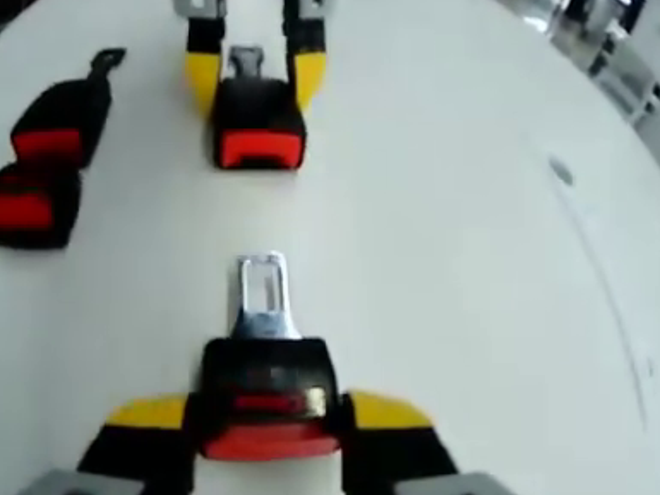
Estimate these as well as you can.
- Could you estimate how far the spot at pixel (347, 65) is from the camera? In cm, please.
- Around 30.8 centimetres
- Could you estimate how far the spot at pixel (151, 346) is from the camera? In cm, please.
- Around 13.6 centimetres
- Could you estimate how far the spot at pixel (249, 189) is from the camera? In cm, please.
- Around 19.7 centimetres
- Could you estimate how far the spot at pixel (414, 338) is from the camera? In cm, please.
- Around 17.5 centimetres
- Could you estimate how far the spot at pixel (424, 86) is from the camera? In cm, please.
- Around 32.6 centimetres
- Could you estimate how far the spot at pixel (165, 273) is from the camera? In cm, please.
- Around 15.6 centimetres
